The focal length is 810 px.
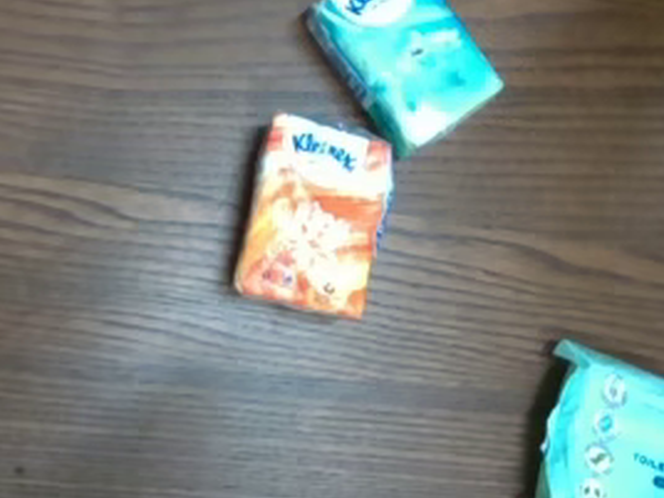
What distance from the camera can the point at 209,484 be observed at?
1.069 feet

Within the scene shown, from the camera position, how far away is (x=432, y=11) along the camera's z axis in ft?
1.120

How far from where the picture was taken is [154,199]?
331 millimetres

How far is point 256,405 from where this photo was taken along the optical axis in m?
0.334

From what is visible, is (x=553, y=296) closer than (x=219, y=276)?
No

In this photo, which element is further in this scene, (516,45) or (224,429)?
(516,45)

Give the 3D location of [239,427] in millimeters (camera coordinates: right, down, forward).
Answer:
(-38, 73, 331)

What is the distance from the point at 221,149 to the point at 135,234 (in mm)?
51

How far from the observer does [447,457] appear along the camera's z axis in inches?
13.91

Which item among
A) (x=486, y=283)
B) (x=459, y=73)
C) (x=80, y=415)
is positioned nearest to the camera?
(x=80, y=415)

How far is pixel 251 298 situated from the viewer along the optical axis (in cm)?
33.7

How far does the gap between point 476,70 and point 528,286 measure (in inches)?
3.98

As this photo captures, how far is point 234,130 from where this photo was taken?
1.123 feet

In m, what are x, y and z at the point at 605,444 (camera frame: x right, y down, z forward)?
(0.116, 0.083, 0.349)

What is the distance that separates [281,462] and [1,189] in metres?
0.158

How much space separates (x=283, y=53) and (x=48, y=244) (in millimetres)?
129

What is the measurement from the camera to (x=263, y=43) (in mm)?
350

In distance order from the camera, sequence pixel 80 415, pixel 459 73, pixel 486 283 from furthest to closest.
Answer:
pixel 486 283, pixel 459 73, pixel 80 415

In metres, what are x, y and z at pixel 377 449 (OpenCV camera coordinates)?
(0.019, 0.085, 0.346)

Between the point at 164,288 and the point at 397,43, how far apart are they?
0.140 m

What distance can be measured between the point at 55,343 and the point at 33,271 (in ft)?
0.098

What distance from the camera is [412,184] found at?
0.361 meters

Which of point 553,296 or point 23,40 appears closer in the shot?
point 23,40
